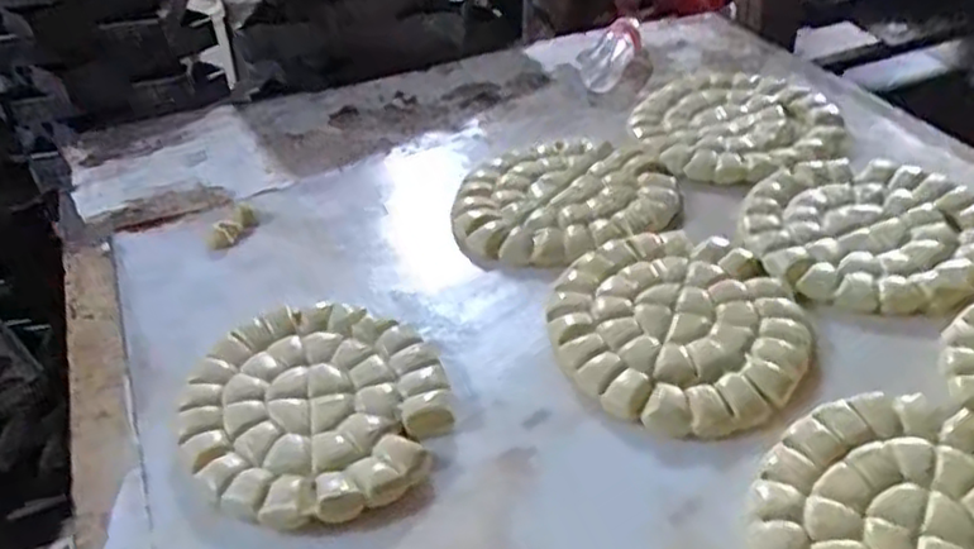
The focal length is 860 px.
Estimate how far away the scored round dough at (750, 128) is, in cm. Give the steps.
Edges: (627, 125), (848, 133)
Actual size ≈ 33.0 cm
Size in the image = √((848 - 627)² + (133 - 125)²) = 221 px
Depth = focal length · actual size / size in the image = 860 · 33.0 / 221 = 128.4 cm
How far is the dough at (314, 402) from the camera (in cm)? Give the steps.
Edges: (176, 418), (454, 418)
Actual size ≈ 28.4 cm
Size in the image = 454 - 176 = 278 px
Depth = focal length · actual size / size in the image = 860 · 28.4 / 278 = 87.9 cm
